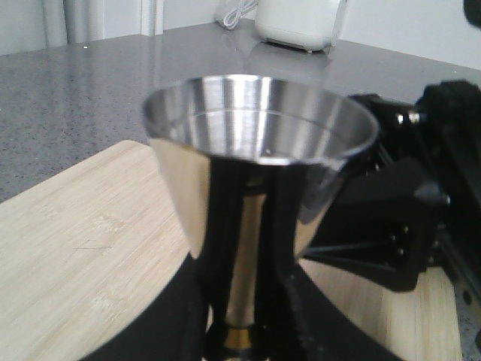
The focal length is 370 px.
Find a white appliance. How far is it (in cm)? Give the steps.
Location: (303, 24)
Edge pixels: (255, 25), (340, 25)
Apparent size = 340 - 255 = 85 px
Real size: about 20.4 cm
Depth = focal length * real size / apparent size = 370 * 20.4 / 85 = 88.8 cm
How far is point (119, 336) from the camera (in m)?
0.062
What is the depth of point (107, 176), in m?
0.284
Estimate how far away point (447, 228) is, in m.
0.136
